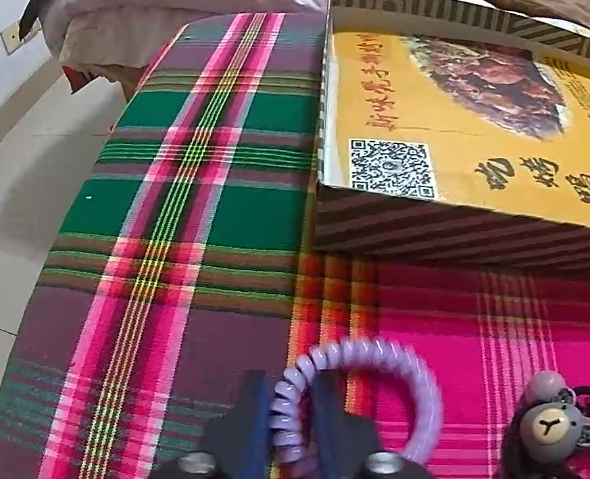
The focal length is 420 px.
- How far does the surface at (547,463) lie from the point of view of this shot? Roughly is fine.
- around 9 centimetres
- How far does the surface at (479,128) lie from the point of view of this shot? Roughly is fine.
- around 21 centimetres
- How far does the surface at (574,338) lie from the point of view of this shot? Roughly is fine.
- around 14 centimetres
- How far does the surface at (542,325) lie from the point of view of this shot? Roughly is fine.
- around 14 centimetres
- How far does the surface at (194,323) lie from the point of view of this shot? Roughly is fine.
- around 14 centimetres
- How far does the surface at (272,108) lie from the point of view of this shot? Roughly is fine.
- around 22 centimetres
